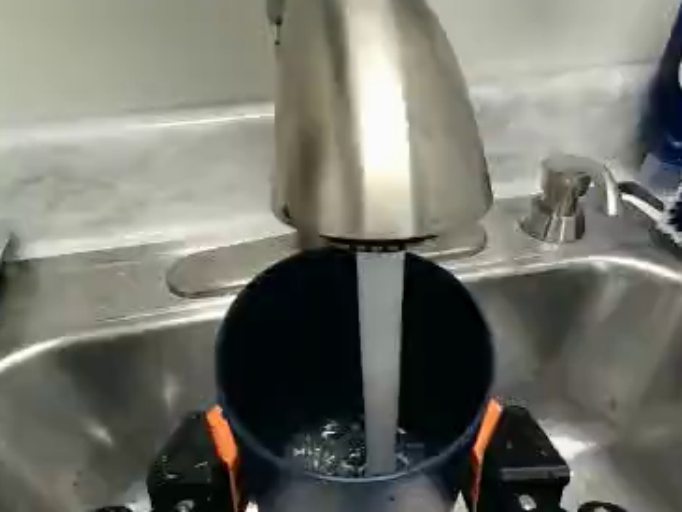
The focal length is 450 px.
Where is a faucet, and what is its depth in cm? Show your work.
Location: (568, 174)
Opposite edges: (561, 241), (591, 159)
Apparent size = √((591 - 561)² + (241 - 159)²) = 87 px
Actual size ≈ 6.7 cm
Depth = focal length × actual size / apparent size = 450 × 6.7 / 87 = 34.7 cm
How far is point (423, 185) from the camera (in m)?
0.094
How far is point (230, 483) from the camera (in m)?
0.134
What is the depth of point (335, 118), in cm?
9.4
